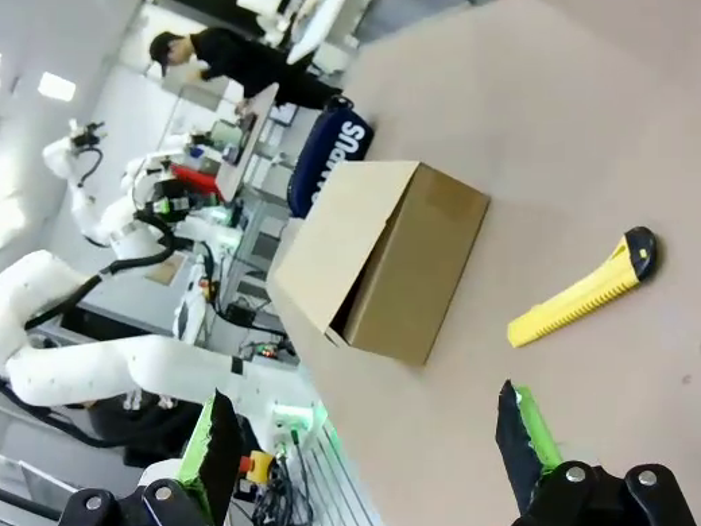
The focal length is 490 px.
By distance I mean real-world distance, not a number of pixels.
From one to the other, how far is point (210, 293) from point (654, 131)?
240.9 cm

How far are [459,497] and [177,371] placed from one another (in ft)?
2.04

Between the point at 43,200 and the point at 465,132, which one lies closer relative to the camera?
the point at 465,132

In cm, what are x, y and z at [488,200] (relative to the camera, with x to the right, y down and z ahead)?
(13.4, -6.1, 46.2)

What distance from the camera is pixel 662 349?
0.838ft

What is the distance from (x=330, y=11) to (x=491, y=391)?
1657mm

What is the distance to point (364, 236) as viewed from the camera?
46.8cm

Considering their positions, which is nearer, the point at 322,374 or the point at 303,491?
the point at 322,374

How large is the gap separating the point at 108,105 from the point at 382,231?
19.428 ft

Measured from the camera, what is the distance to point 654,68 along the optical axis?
314 millimetres

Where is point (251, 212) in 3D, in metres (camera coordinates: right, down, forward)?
(-0.498, -0.253, 2.425)

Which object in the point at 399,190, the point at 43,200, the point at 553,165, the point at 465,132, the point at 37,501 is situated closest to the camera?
the point at 553,165

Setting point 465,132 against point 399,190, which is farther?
point 465,132

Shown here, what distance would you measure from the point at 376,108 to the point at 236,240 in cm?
160.5

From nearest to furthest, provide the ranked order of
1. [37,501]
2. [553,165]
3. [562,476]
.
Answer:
[562,476] < [553,165] < [37,501]

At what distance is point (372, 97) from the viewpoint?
2.955 feet

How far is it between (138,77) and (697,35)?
6.09 meters

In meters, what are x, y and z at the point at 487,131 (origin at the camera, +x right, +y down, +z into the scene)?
(0.150, -0.144, 0.513)

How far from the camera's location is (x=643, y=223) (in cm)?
29.6

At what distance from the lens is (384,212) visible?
1.471 ft

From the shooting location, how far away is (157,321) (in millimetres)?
5802

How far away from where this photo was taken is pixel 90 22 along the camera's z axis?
3.76m

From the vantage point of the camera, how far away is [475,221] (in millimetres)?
456
